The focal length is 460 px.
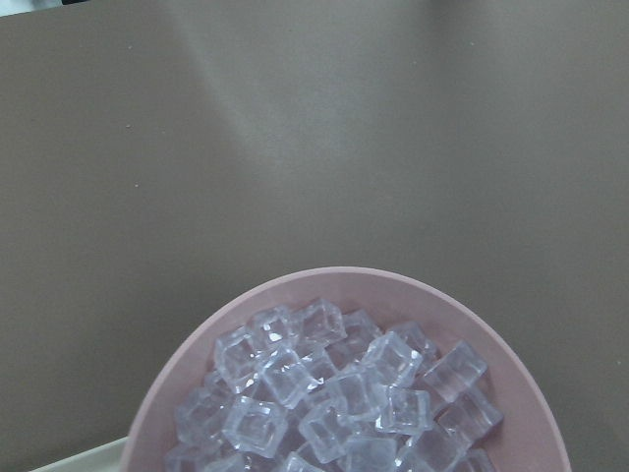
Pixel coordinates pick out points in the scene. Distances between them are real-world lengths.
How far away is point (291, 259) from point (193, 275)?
0.073 metres

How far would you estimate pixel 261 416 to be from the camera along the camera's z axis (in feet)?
0.756

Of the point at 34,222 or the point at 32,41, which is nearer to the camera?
the point at 34,222

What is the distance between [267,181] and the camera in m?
0.371

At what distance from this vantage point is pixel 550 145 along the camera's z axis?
1.401 ft

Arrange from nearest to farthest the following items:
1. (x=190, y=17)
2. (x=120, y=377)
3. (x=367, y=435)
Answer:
1. (x=367, y=435)
2. (x=120, y=377)
3. (x=190, y=17)

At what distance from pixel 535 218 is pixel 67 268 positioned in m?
0.370

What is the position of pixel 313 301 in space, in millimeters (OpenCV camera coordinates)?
(-1, 36, 260)

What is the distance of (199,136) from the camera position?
0.381 m

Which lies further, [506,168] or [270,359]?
[506,168]

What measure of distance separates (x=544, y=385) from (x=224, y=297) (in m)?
0.239

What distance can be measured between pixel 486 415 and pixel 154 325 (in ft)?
0.706

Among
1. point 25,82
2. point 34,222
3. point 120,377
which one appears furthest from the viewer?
point 25,82

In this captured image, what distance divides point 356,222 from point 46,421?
24.9cm

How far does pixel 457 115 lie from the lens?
1.403ft

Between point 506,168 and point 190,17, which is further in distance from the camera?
point 190,17

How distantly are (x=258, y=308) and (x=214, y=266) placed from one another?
0.104 meters

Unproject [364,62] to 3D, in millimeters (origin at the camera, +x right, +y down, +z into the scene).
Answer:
(47, -170, 440)

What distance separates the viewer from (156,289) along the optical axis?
32.2cm

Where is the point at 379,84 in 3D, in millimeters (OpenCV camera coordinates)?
(61, -146, 431)

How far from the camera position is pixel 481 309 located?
0.349 m

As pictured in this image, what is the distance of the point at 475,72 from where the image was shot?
454 millimetres

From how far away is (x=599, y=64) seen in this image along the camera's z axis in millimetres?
483
